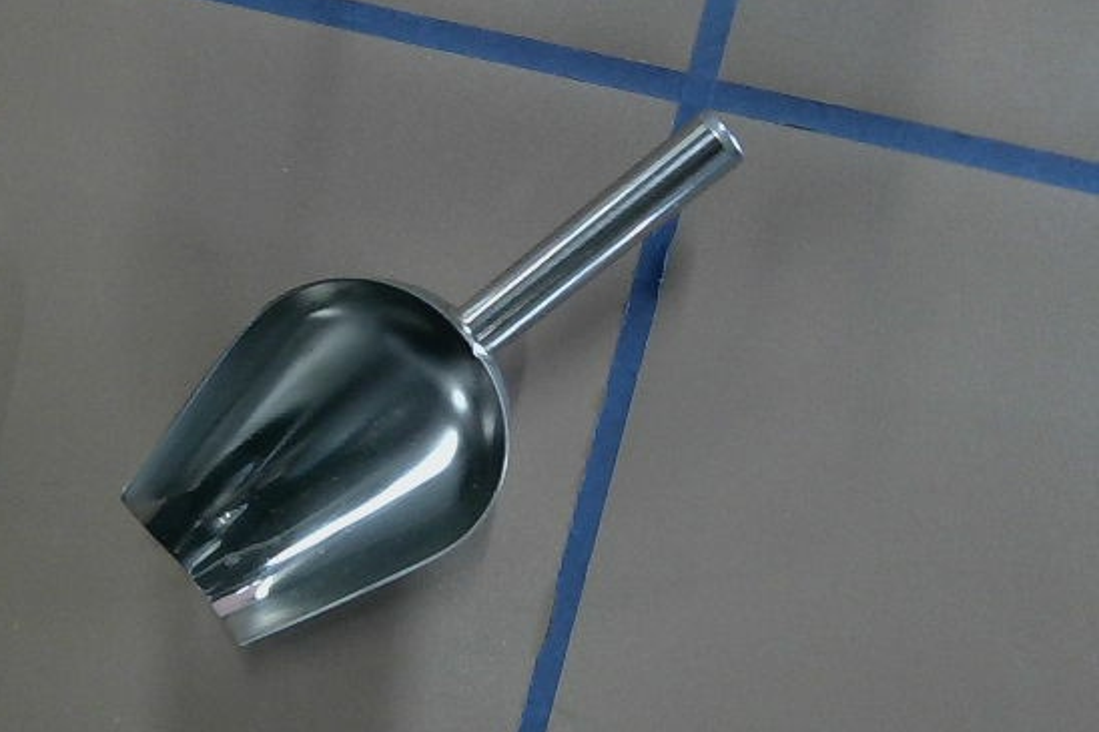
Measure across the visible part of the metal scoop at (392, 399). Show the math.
Actual size ≈ 23.2 cm
Opposite edges: (185, 568), (729, 128)
Size in the image = √((729 - 185)² + (568 - 128)²) = 700 px
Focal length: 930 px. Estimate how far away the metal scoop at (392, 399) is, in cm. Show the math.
Depth = focal length · actual size / size in the image = 930 · 23.2 / 700 = 30.8 cm
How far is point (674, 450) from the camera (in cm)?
32.5
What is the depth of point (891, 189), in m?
0.310
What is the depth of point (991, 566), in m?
0.320
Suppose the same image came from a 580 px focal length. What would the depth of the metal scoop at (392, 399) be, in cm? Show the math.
Depth = focal length · actual size / size in the image = 580 · 23.2 / 700 = 19.2 cm
